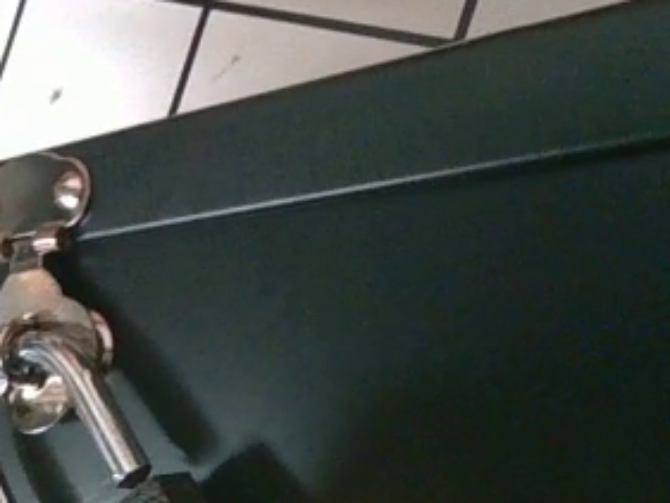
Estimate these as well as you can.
Input: Pick the farther one: the surface at column 79, row 79 or the small hasp at column 34, row 203.
Output: the surface at column 79, row 79
Input: Pick the farther one: the surface at column 82, row 432 or the surface at column 602, row 139.
Output: the surface at column 82, row 432
Input: Pick the farther one: the surface at column 618, row 446 or the surface at column 101, row 296.
Output: the surface at column 101, row 296
Input: Pick the farther one: the surface at column 125, row 218 or the surface at column 549, row 75.
Output: the surface at column 125, row 218
Input: So how far is the surface at column 82, row 432 from the small hasp at column 34, row 203?
Output: 3.2 centimetres
Input: Find the real distance, not the image one, between the surface at column 79, row 79 and the surface at column 618, row 446.
Output: 31.6 centimetres
